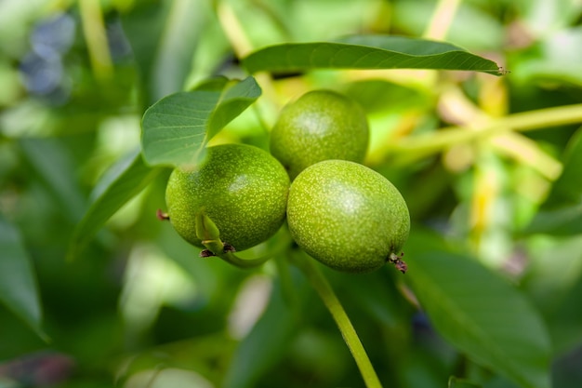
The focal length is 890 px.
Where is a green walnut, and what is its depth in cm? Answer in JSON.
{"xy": [230, 195], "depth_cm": 31.2}
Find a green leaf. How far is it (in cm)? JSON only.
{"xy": [368, 56], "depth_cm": 32.4}
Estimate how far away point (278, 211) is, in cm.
32.3
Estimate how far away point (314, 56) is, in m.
0.345
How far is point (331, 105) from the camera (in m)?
0.358
